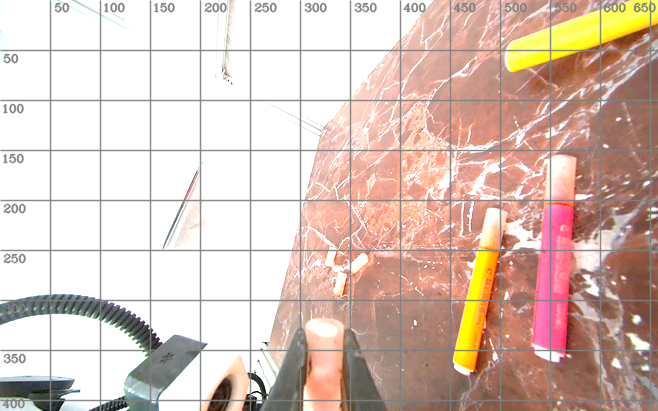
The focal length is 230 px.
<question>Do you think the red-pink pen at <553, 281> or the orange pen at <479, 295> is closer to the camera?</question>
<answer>the red-pink pen</answer>
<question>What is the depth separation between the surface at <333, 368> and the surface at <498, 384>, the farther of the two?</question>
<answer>approximately 10.4cm</answer>
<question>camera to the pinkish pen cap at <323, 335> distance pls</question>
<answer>approximately 8.5cm</answer>
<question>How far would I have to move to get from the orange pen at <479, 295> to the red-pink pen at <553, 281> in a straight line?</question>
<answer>approximately 5.1cm</answer>
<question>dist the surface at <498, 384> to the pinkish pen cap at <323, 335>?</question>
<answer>approximately 18.2cm</answer>
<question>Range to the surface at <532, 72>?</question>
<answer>approximately 22.5cm</answer>
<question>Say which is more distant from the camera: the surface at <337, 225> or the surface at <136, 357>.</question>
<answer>the surface at <136, 357></answer>
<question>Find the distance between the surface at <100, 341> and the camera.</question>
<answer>approximately 57.3cm</answer>
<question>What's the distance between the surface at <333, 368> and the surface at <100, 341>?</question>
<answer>approximately 79.1cm</answer>
